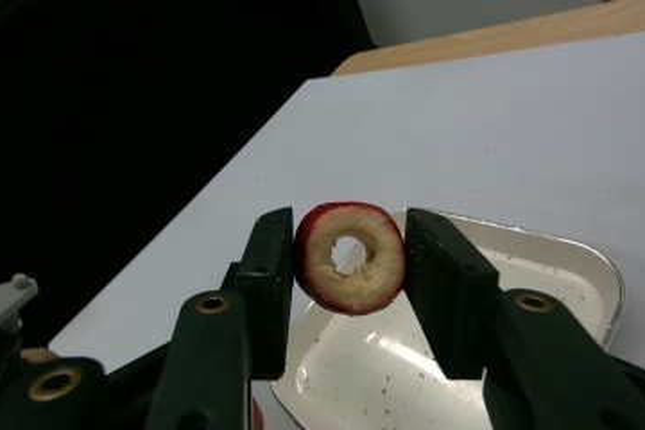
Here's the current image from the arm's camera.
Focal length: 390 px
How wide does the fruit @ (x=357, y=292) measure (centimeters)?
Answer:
Close to 2.3 centimeters.
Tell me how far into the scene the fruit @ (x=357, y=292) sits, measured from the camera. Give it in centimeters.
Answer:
Close to 8.2 centimeters.
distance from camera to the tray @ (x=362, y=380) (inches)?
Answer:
That's 8.5 inches.
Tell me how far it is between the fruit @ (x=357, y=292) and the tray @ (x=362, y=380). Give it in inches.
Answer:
Looks like 6.1 inches.
